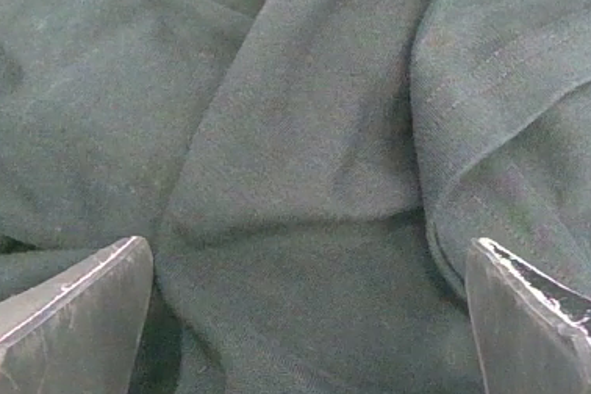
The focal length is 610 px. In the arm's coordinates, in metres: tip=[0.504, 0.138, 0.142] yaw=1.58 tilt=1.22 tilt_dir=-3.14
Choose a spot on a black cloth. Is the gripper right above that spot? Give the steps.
Black cloth: at (310, 49)
Where the gripper would land: (306, 258)
Offset right in the image ≈ 0.000 m
Offset up in the image ≈ 0.054 m
Image right, in the arm's axes = (cos(yaw), sin(yaw)) = (cos(1.58), sin(1.58)) = (-0.009, 1.000)
Image up, in the arm's axes = (-sin(yaw), cos(yaw)) = (-1.000, -0.009)
Move = offset right × image right + offset up × image up = 0.000 × (-0.009, 1.000) + 0.054 × (-1.000, -0.009) = (-0.054, 0.000) m
Target = tip + move = (0.504, 0.138) + (-0.054, 0.000) = (0.450, 0.138) m
Length of the move = √((-0.054)² + 0.000²) = 0.054 m
Lined up (within 0.02 m)? 0.054 ≥ 0.02, so no
